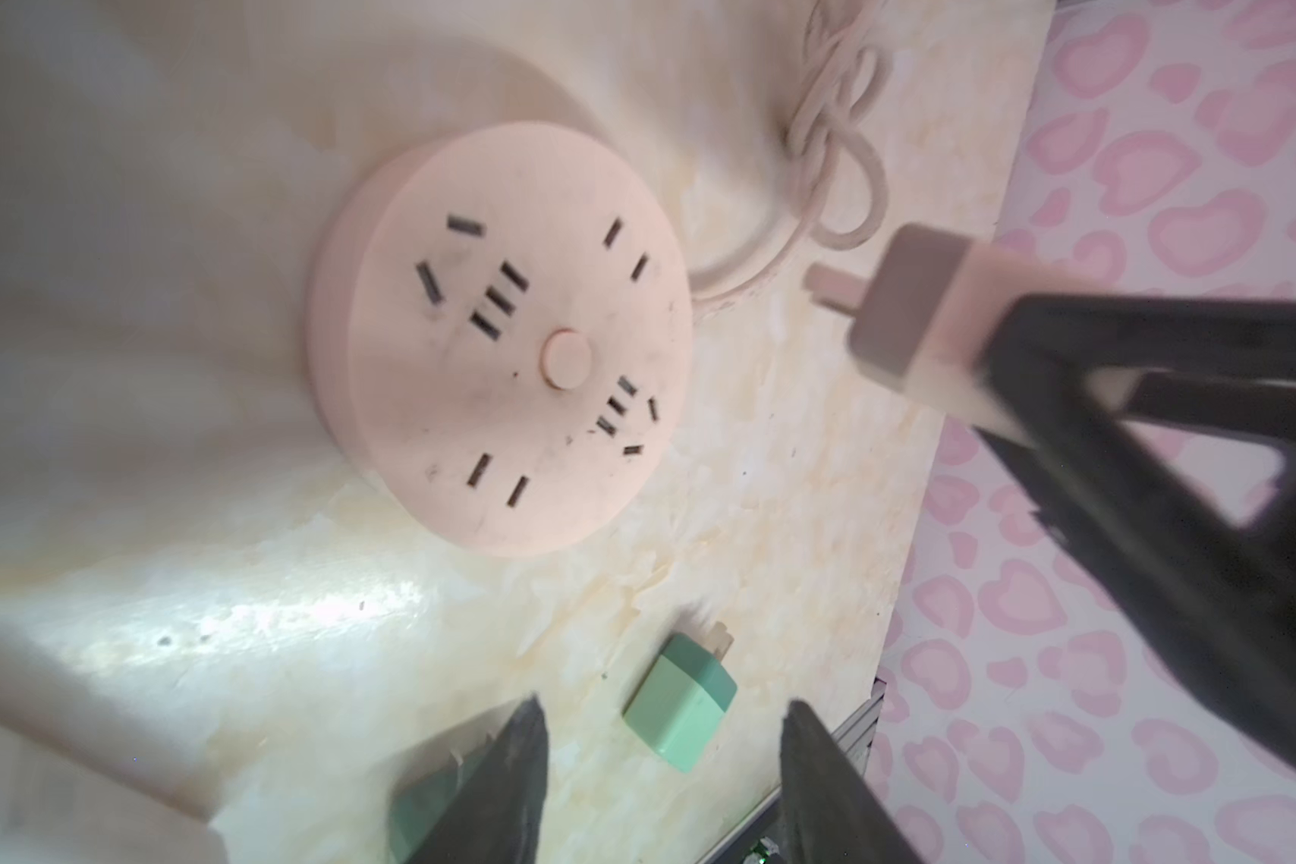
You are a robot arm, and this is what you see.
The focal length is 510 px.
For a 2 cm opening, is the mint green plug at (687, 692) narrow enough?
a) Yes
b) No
b)
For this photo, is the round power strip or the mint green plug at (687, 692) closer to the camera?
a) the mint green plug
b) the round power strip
b)
